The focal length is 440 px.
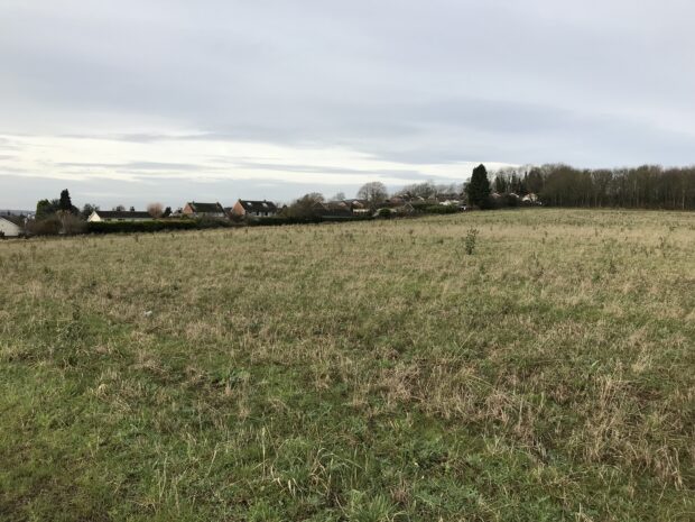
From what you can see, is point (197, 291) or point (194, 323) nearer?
point (194, 323)

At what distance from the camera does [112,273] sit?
15602mm

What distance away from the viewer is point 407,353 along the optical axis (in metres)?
7.34

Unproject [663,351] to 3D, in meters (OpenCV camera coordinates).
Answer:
(5.00, 1.44, 7.04)

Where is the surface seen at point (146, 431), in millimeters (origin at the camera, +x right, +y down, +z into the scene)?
(-2246, 1902, 4961)

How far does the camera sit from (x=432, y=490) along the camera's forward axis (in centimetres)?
396

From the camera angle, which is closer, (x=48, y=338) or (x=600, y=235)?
(x=48, y=338)

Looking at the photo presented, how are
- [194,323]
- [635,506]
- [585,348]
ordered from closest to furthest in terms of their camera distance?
[635,506], [585,348], [194,323]

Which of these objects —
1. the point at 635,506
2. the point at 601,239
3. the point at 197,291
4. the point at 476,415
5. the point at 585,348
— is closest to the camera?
the point at 635,506

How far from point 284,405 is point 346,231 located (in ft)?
95.6

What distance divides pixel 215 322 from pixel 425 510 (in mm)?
6420

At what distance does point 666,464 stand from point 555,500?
4.44 ft

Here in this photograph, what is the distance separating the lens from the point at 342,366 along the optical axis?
6.61 meters

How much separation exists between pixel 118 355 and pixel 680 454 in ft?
25.2

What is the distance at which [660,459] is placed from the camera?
4348mm

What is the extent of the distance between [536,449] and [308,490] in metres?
2.34

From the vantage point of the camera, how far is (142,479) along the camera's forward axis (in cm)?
414

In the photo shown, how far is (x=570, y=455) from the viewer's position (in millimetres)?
4477

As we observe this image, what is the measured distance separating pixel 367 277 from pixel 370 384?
792 cm

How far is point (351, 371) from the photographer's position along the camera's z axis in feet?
21.3

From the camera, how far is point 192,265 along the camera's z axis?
17.3 metres

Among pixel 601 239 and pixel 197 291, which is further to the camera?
pixel 601 239

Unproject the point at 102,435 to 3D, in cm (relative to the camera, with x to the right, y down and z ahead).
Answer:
(-271, 192, 492)
